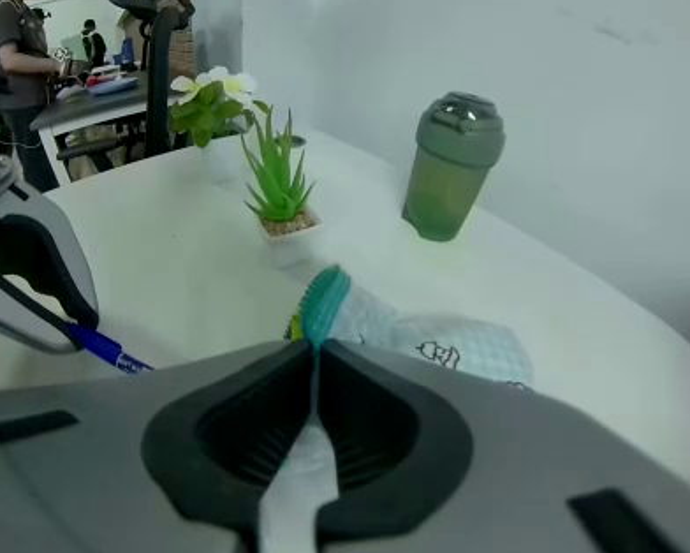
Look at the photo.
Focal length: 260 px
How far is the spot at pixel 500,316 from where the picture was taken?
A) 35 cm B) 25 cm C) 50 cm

B

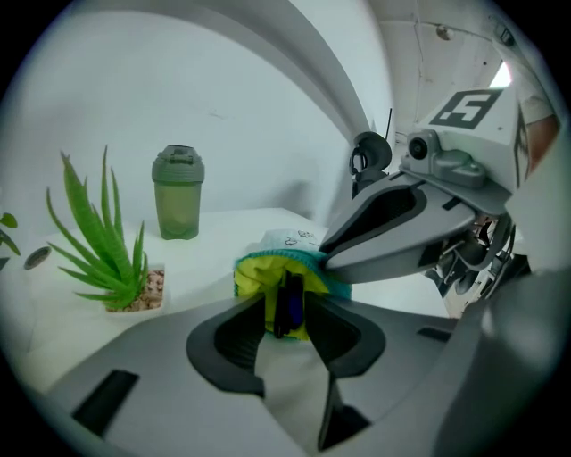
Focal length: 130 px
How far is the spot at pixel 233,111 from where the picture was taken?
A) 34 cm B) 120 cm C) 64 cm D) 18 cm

A

